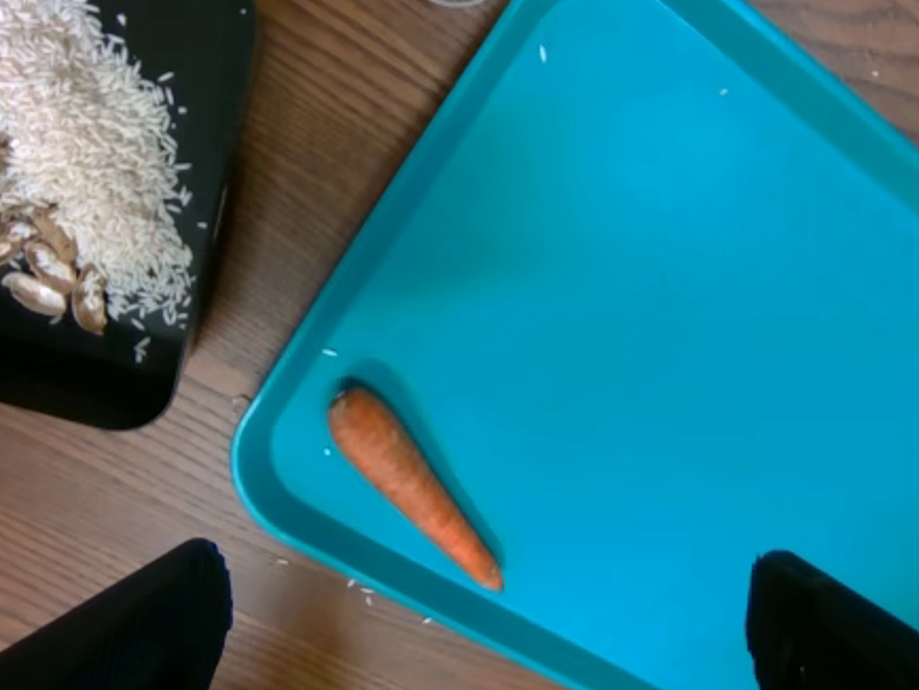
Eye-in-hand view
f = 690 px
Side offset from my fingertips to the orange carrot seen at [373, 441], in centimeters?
left by 5.0 centimeters
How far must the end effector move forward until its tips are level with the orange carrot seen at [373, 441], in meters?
0.173 meters
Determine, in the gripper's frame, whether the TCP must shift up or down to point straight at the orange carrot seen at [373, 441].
down
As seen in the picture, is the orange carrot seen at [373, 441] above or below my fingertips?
above
